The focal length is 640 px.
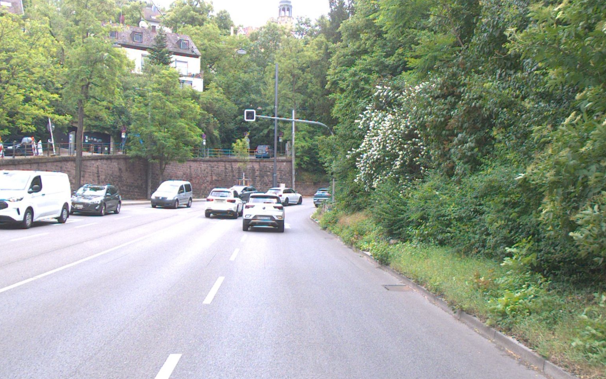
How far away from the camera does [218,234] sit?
24.2 meters

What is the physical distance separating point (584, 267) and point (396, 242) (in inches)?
381

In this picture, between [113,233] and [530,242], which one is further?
[113,233]

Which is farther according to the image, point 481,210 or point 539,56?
point 481,210

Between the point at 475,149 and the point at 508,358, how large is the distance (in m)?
7.27

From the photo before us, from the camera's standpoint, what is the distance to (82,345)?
6645 mm

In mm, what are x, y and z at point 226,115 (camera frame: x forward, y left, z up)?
(78419, 9407, 8590)

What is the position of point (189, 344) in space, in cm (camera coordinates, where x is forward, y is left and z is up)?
(684, 122, -159)

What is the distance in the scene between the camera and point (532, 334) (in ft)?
21.6

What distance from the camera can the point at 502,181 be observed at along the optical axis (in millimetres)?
10040

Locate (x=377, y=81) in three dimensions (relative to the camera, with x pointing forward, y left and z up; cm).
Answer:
(2103, -243, 338)

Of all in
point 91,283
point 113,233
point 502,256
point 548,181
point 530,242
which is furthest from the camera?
point 113,233

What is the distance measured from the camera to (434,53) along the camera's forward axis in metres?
15.1

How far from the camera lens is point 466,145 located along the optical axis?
13.5 meters

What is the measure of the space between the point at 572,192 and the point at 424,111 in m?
9.00

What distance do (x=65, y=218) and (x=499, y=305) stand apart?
72.1 feet

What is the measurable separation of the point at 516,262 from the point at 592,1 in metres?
3.87

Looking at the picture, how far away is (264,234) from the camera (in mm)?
25080

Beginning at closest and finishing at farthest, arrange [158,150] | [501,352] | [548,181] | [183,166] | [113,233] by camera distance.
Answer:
[548,181] < [501,352] < [113,233] < [158,150] < [183,166]

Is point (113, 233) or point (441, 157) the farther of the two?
point (113, 233)

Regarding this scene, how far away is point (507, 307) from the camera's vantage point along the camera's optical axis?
739 cm

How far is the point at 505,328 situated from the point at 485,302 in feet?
2.82

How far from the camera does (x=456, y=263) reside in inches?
438
